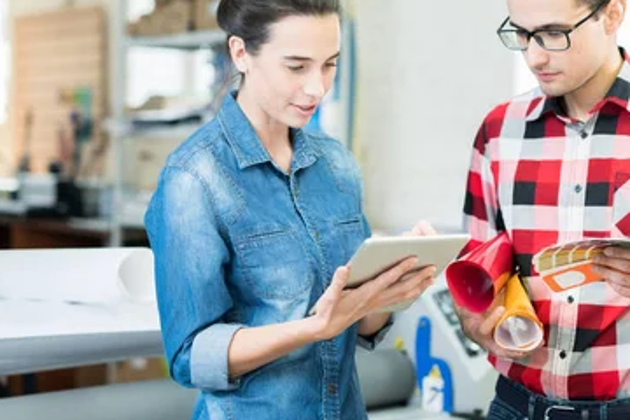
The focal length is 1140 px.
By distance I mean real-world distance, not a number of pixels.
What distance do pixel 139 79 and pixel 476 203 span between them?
5260 mm

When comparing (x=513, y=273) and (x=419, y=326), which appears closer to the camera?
(x=513, y=273)

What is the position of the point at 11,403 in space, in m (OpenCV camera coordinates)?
(-0.54, 0.34, 2.04)

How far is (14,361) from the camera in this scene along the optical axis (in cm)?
205

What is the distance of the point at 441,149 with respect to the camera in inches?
170

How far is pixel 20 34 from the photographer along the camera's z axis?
8.23 meters

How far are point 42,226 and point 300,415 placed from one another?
15.9 feet

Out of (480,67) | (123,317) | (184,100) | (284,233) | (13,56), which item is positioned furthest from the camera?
(13,56)

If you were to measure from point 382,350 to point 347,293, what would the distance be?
1.23 m

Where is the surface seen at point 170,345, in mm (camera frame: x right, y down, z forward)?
(-179, 168, 1418)

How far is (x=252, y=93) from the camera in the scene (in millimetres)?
1487

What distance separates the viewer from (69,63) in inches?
299

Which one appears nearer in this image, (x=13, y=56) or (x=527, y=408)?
(x=527, y=408)

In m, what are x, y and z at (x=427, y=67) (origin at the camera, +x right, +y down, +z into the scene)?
(0.43, -0.54, 4.35)

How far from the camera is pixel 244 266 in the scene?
1424mm

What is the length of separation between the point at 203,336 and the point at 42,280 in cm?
96

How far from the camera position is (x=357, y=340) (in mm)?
1572

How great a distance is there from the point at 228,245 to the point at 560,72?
19.6 inches

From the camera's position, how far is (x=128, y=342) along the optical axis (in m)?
2.16

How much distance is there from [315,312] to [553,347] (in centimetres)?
37

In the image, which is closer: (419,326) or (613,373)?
(613,373)

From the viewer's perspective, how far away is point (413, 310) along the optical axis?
2.56 metres

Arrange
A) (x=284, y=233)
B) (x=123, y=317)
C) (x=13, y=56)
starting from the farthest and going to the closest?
(x=13, y=56) > (x=123, y=317) > (x=284, y=233)
